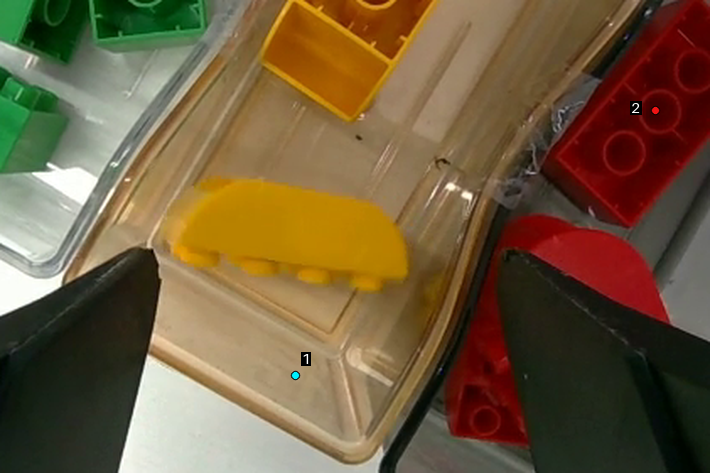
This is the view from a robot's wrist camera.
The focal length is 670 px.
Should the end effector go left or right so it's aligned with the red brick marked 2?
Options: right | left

right

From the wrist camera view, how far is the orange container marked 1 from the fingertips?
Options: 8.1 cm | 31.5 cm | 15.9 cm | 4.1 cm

4.1 cm

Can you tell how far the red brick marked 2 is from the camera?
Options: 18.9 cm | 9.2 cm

18.9 cm

